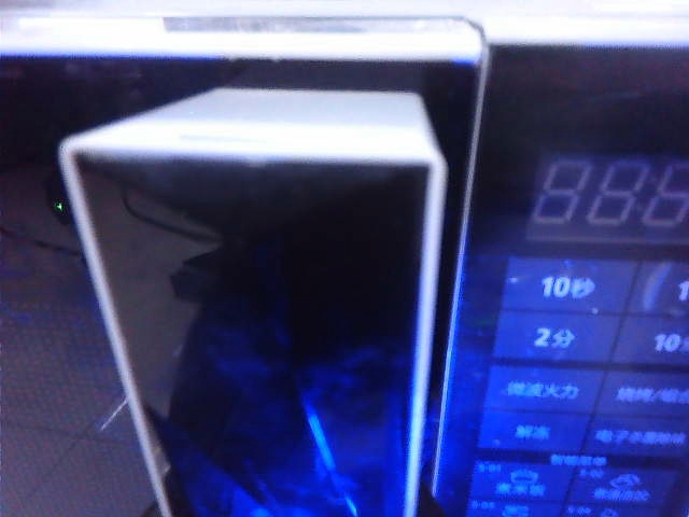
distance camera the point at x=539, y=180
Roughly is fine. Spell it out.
nine centimetres
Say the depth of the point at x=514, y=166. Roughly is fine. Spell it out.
nine centimetres
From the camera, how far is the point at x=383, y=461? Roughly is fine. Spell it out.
seven centimetres
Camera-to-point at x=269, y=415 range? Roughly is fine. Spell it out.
seven centimetres
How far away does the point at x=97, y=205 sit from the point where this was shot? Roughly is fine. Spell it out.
six centimetres
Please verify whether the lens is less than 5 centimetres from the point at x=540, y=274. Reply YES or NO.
NO
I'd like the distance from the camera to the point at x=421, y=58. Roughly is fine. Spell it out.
nine centimetres
